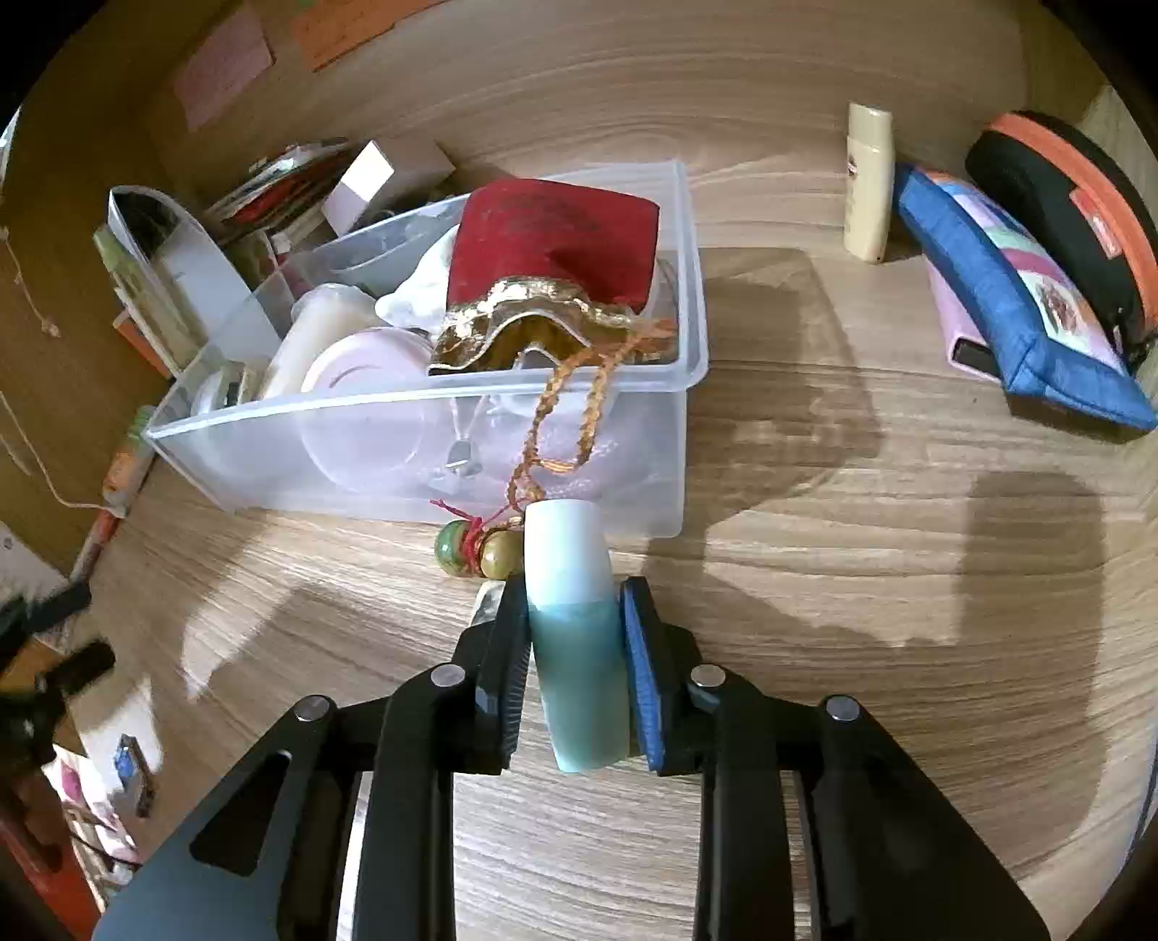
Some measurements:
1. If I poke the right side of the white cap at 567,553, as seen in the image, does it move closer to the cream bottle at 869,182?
no
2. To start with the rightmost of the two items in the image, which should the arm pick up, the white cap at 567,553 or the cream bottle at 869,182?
the cream bottle
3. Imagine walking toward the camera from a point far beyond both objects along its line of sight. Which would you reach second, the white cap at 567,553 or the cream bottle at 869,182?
the white cap
